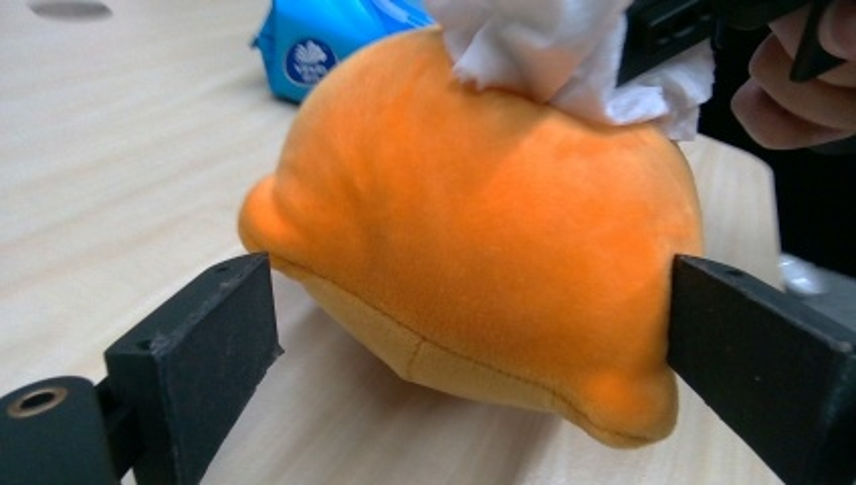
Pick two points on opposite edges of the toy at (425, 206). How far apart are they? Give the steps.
Actual size: about 8.8 cm
Edges: (286, 143), (666, 316)
Size in the image = sqrt((666 - 286)^2 + (316 - 143)^2) = 418 px
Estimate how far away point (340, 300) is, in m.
0.10
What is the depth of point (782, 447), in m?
0.07
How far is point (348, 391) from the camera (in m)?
0.15
